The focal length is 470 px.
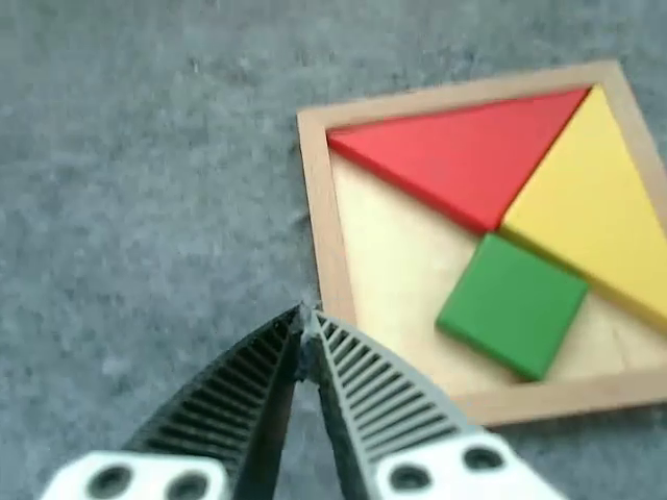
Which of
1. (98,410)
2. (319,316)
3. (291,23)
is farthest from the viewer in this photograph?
(291,23)

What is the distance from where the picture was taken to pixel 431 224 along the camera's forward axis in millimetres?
163

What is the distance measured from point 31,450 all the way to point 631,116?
9.03 inches

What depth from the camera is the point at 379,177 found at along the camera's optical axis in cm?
17.0

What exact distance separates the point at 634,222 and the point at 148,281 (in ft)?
0.53

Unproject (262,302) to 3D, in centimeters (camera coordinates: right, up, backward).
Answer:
(-2.4, -1.8, -16.2)

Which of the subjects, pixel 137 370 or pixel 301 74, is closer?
pixel 137 370

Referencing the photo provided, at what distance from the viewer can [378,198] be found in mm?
168

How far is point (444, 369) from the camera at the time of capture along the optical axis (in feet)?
0.48

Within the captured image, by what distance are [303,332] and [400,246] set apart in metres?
0.05

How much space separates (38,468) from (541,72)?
8.60 inches

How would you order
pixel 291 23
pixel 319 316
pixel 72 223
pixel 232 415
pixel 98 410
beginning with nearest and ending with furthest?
pixel 232 415 < pixel 319 316 < pixel 98 410 < pixel 72 223 < pixel 291 23

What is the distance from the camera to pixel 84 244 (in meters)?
0.18

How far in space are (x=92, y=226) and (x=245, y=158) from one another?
63 millimetres

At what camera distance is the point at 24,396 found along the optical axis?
0.16 metres

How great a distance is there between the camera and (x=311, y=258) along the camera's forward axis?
0.543 ft

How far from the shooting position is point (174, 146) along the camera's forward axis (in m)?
0.19

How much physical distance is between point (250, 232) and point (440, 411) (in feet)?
0.34

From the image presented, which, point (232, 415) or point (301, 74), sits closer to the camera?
point (232, 415)

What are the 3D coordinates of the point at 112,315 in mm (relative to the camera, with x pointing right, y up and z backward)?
(-77, -23, -165)

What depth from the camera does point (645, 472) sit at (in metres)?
0.13

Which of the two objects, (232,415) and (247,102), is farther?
(247,102)

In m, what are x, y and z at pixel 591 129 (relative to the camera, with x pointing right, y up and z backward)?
(0.089, 0.041, -0.162)
